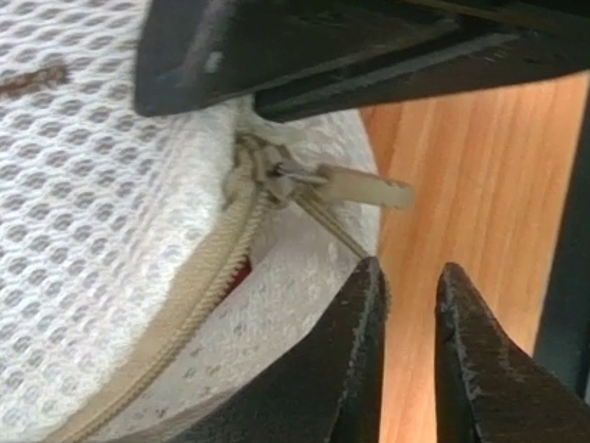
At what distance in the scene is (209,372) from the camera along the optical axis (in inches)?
6.59

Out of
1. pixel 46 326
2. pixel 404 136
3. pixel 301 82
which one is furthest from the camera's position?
pixel 404 136

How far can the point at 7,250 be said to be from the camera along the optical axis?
0.161m

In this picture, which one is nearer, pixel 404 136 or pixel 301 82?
pixel 301 82

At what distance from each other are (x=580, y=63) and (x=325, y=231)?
75 millimetres

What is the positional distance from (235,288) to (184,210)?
1.9 centimetres

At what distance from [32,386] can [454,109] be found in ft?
0.580

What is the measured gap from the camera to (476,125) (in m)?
0.295

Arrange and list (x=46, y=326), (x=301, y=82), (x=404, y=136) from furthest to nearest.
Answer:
1. (x=404, y=136)
2. (x=46, y=326)
3. (x=301, y=82)

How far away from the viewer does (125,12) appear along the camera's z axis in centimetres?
16.2

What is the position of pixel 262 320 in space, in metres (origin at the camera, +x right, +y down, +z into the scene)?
(-0.005, 0.018, 0.171)

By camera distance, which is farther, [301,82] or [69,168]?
[69,168]

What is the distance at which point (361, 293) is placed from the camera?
131 millimetres

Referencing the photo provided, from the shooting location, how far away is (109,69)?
161mm

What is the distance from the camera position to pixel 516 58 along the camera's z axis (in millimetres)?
109

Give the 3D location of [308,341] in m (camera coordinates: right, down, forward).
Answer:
(0.002, 0.014, 0.111)

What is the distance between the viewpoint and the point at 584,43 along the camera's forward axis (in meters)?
0.103

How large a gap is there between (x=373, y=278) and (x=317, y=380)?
4.3 centimetres

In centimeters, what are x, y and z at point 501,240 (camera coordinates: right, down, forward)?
(6.6, 0.6, 28.8)

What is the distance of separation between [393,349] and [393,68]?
0.578ft

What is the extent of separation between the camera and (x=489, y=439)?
8.1 centimetres

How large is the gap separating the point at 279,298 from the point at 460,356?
0.237ft
